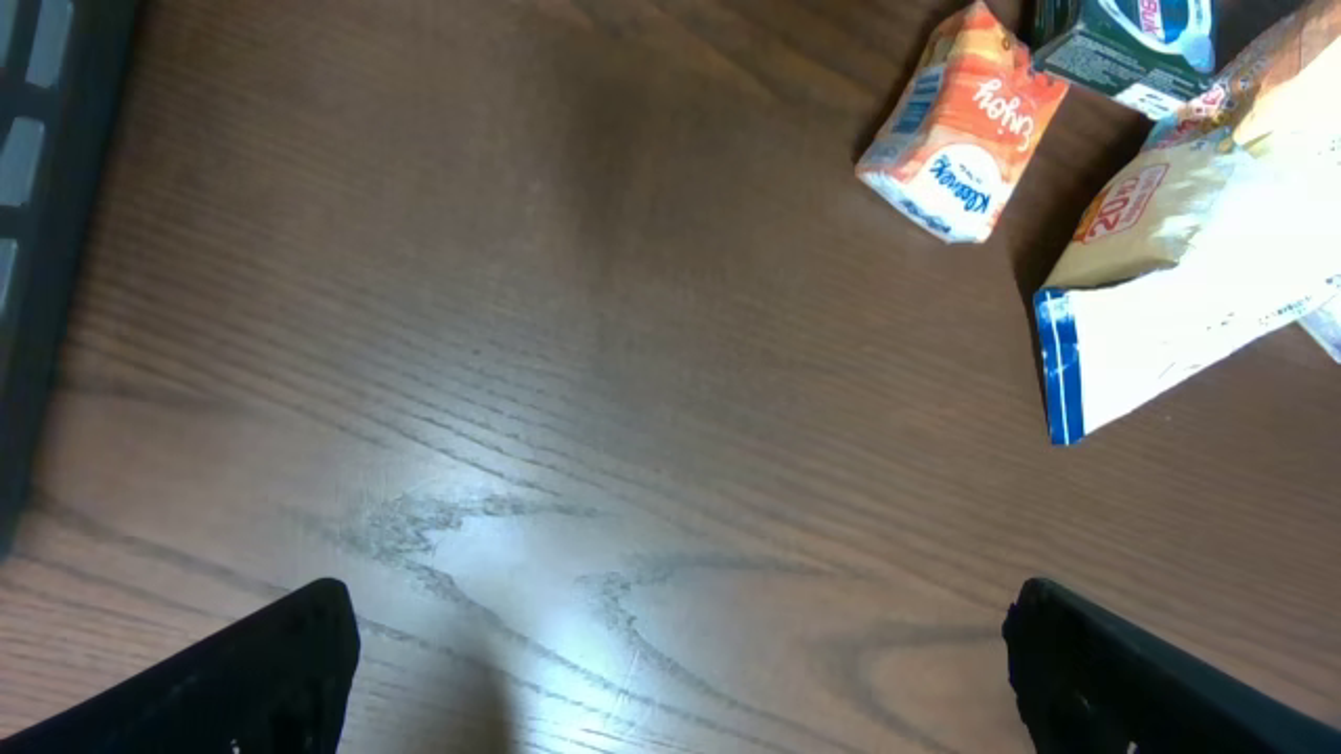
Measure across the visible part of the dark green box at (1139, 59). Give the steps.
Actual size ≈ 6.3 cm
Endpoints: (1034, 59), (1214, 59)
Apparent size = 1214 - 1034 = 180 px
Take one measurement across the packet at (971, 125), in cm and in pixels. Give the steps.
Actual size ≈ 5.2 cm
Endpoints: (906, 88), (1027, 158)
Apparent size = √((1027 - 906)² + (158 - 88)²) = 140 px
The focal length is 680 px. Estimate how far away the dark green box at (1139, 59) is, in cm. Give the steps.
Distance = focal length · actual size / apparent size = 680 · 6.3 / 180 = 23.8 cm
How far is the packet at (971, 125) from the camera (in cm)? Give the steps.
Distance = focal length · actual size / apparent size = 680 · 5.2 / 140 = 25.3 cm
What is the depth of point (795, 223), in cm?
27.7
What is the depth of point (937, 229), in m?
0.267
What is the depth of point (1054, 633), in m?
0.084
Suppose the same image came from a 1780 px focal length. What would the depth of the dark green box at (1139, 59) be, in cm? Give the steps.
Distance = focal length · actual size / apparent size = 1780 · 6.3 / 180 = 62.3 cm
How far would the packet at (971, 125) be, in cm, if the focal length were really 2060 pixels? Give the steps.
Distance = focal length · actual size / apparent size = 2060 · 5.2 / 140 = 76.5 cm
